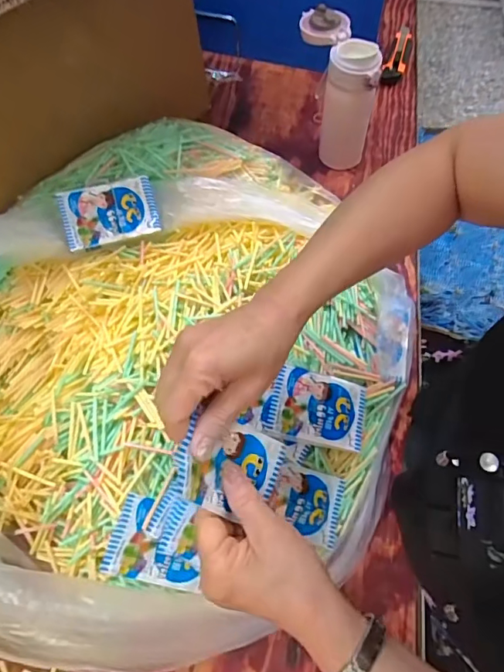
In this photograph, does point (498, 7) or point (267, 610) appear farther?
point (498, 7)

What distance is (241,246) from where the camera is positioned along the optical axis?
0.539 m

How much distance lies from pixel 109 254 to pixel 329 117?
1.162 ft

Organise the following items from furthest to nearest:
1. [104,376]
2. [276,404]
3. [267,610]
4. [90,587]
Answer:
[104,376] → [276,404] → [90,587] → [267,610]

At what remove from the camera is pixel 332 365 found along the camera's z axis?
504mm

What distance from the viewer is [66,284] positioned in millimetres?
564

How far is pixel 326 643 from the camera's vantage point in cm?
31.3

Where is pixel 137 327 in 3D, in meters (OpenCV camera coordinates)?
(-0.127, -0.012, 0.528)

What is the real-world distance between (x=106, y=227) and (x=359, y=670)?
0.480 meters

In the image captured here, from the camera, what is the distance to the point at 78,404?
0.504 meters

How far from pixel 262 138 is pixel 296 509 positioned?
55.7cm

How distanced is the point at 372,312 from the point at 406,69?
0.504m

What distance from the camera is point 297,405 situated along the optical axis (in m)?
0.476

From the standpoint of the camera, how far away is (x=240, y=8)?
738 mm

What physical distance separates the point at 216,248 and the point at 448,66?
1709 millimetres

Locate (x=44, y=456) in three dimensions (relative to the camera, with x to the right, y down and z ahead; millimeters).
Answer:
(-206, 117, 493)

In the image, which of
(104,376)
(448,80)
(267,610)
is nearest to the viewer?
(267,610)

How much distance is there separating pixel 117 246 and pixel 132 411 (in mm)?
201

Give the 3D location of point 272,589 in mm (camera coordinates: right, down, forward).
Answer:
(14, 160, 317)

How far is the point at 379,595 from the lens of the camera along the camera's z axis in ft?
1.550

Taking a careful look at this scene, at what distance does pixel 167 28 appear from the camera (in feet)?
1.935

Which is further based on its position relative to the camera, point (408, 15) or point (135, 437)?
point (408, 15)
